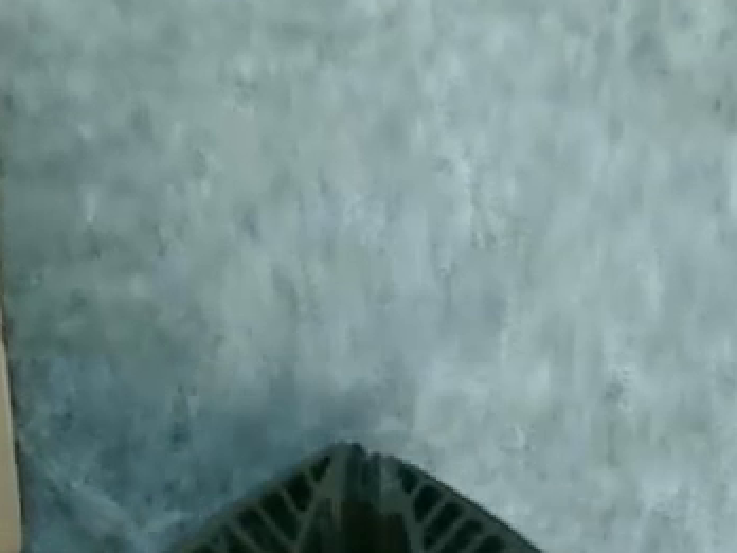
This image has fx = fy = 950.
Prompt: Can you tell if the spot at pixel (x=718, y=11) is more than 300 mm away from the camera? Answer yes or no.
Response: No

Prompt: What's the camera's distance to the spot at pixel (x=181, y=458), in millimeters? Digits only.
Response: 147

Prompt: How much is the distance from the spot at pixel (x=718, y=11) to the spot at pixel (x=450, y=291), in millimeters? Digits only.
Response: 63

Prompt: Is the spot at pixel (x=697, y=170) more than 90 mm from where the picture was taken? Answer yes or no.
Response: Yes

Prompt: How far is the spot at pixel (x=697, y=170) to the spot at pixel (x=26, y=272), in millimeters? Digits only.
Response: 108

